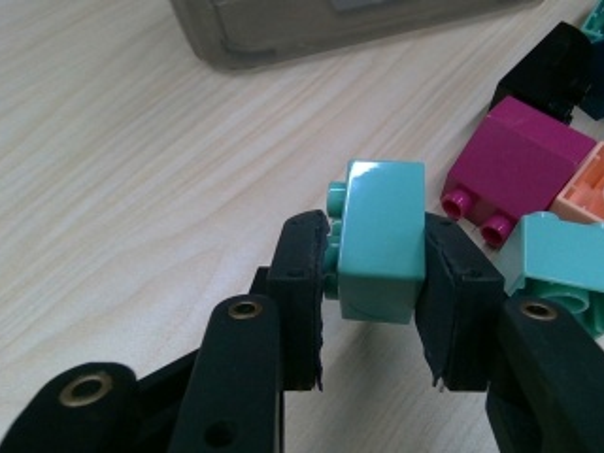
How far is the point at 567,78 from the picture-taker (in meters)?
0.14

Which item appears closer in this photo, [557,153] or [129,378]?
[129,378]

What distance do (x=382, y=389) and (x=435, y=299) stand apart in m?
0.05

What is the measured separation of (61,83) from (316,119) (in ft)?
0.43

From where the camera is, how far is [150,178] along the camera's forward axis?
171 mm

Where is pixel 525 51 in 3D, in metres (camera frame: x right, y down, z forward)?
(0.109, -0.085, 0.191)

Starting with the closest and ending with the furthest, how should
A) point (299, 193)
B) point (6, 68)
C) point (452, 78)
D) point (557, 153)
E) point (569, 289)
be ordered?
point (569, 289) < point (557, 153) < point (299, 193) < point (452, 78) < point (6, 68)

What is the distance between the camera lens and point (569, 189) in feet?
0.39

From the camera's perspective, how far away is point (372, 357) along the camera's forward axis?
123 millimetres

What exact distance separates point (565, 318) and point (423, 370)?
62 millimetres

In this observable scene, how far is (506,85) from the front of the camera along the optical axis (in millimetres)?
136

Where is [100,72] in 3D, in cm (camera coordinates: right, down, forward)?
(-10.1, -7.8, 21.4)

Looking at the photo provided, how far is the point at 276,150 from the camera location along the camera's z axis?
173 millimetres

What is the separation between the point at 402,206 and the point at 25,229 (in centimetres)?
14.5

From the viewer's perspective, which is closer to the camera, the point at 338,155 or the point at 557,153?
the point at 557,153

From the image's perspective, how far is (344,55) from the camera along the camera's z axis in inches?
7.97

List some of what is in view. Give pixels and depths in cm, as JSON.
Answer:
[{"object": "magenta brick", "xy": [518, 163], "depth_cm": 12.4}, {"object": "turquoise brick", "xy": [384, 236], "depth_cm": 9.5}]

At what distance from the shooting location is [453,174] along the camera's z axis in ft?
0.44
